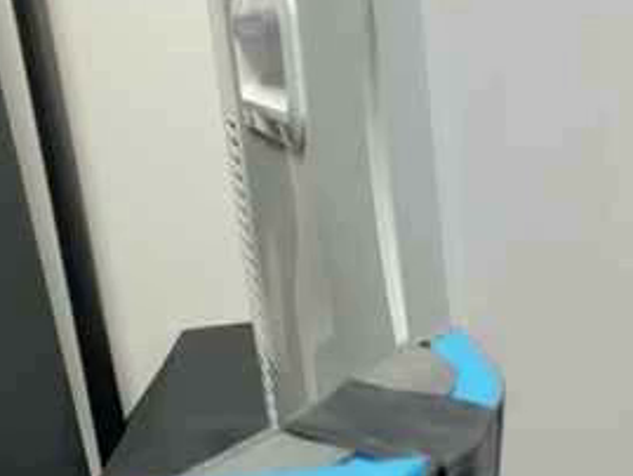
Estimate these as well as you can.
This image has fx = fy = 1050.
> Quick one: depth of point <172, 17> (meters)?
about 0.917 m
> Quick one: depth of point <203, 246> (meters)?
about 0.963 m
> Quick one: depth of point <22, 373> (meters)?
about 0.850 m
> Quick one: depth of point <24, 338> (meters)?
about 0.844 m
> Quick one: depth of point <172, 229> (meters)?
about 0.960 m
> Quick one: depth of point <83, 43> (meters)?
about 0.925 m
